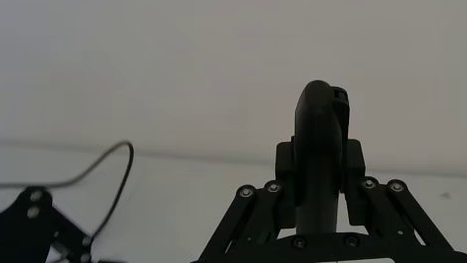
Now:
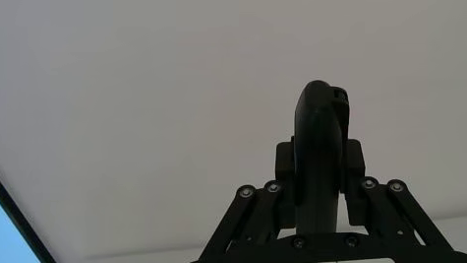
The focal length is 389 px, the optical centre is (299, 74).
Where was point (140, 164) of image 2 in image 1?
[60, 37]
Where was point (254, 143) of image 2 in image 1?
[196, 46]
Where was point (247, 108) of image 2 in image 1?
[200, 6]
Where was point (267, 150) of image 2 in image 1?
[208, 57]
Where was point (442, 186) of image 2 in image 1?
[370, 137]
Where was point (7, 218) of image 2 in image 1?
out of view
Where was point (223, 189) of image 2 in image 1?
[148, 88]
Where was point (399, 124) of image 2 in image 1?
[350, 65]
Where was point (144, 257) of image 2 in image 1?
[37, 141]
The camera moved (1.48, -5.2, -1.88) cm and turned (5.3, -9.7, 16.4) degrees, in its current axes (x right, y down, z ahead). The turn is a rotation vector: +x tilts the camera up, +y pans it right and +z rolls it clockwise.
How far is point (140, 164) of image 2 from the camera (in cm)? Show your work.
Same point in image 1: (60, 37)
Lens distortion: small
Without the rotation = (60, 37) rotated by (-5.3, 9.7, -16.4) degrees = (146, 129)
Parallax in y = 129 − 164 = -35 px
Pixels from centre = 129 − 74 = 55 px
Depth = (focal length × move down − pixels from centre × move ahead) / parallax = (389 × (-5.2) − 55 × (-1.88)) / (-35) = (-2022.8 − (-103.4)) / (-35) = -1919.4 / (-35) = 54.8 cm
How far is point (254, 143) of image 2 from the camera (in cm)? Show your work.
Same point in image 1: (196, 46)
Lens distortion: small
Without the rotation = (196, 46) rotated by (-5.3, 9.7, -16.4) degrees = (265, 102)
Parallax in y = 102 − 143 = -41 px
Pixels from centre = 102 − 74 = 28 px
Depth = (focal length × move down − pixels from centre × move ahead) / parallax = (389 × (-5.2) − 28 × (-1.88)) / (-41) = (-2022.8 − (-52.64)) / (-41) = -1970.16 / (-41) = 48.1 cm
